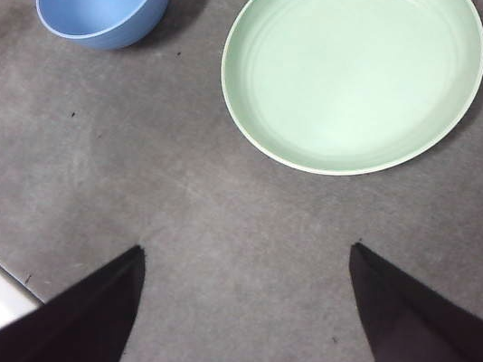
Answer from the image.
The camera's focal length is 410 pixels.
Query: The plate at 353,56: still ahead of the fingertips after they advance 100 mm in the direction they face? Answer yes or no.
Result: Yes
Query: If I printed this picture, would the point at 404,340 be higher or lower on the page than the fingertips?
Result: Lower
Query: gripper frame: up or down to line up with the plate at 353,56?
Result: Up
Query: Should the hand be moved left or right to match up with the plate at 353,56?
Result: Right
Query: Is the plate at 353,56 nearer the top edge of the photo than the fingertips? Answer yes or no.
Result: Yes
